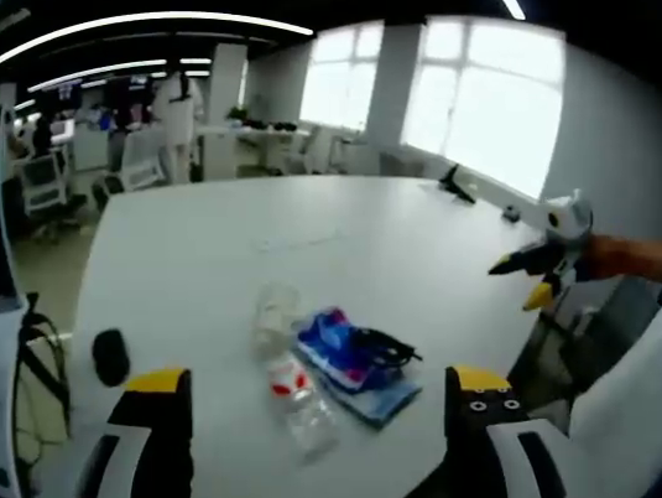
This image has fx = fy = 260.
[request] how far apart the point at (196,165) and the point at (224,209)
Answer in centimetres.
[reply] 262.6 cm
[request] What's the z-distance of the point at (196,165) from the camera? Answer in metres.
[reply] 2.869 m
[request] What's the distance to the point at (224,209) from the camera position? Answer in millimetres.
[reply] 806 mm
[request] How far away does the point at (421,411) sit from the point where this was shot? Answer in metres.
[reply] 0.323 m
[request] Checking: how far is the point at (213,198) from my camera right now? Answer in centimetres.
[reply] 87.9 cm
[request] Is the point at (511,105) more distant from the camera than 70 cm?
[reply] yes
